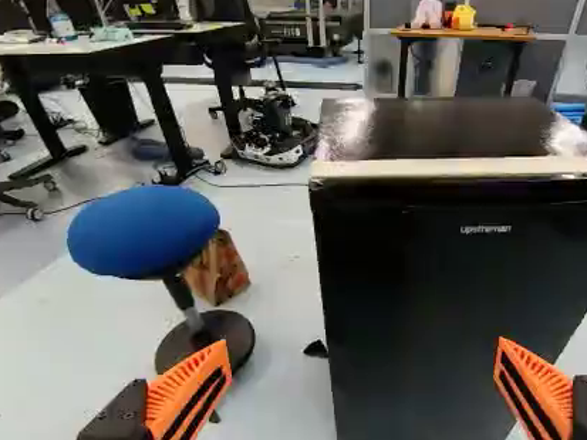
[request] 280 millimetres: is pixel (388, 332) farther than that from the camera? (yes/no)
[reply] Yes
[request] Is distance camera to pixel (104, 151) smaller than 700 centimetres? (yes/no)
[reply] Yes
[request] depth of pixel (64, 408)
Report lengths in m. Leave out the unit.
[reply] 1.083
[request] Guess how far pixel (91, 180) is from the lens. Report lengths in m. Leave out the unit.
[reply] 2.572
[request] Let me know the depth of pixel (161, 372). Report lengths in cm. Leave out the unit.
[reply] 105.0
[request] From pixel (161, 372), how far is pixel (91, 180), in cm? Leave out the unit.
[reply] 189.7
